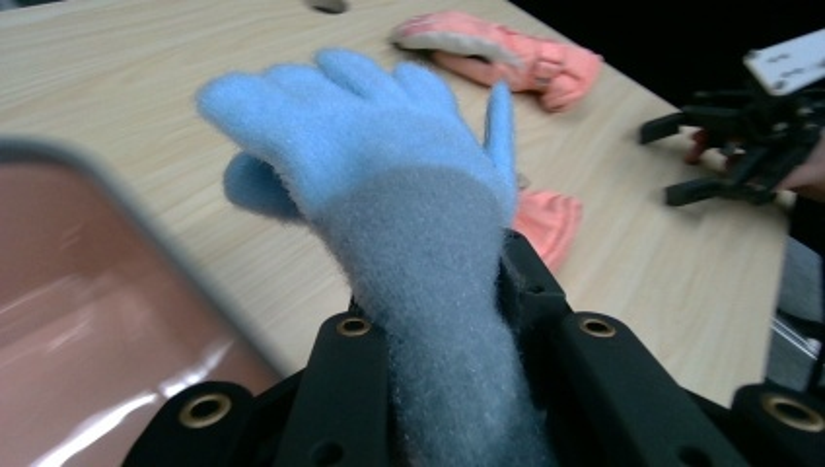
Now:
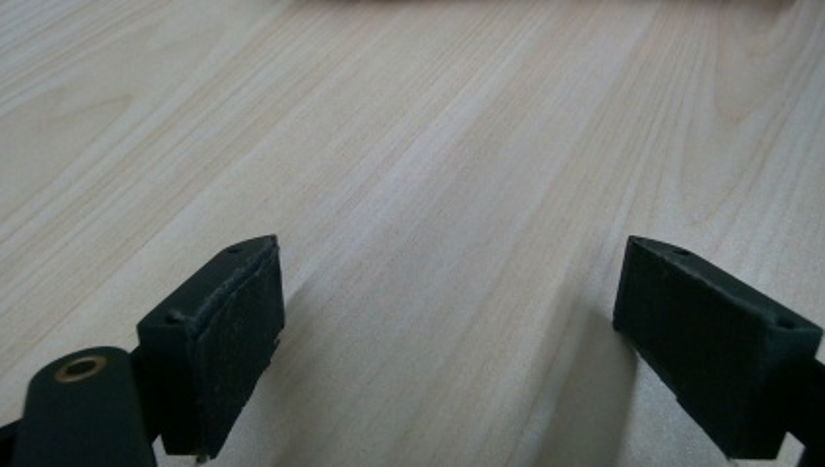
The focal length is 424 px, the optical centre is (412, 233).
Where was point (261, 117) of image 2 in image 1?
hidden
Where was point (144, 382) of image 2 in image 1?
on the gripper
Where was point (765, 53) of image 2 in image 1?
[679, 324]
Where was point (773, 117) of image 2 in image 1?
[679, 360]
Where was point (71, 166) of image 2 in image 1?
hidden
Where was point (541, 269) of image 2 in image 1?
hidden
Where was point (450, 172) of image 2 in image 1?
hidden
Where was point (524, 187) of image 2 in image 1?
hidden
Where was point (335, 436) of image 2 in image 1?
out of view
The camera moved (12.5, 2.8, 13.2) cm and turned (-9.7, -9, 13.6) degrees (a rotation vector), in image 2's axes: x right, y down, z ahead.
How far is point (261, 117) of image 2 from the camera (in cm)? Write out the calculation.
Match in image 1: hidden, so can't triangulate
Depth ~ 13.5 cm
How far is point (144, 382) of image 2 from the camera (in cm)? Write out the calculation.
Match in image 1: it moves with the camera, so can't triangulate
Depth ~ 5.8 cm
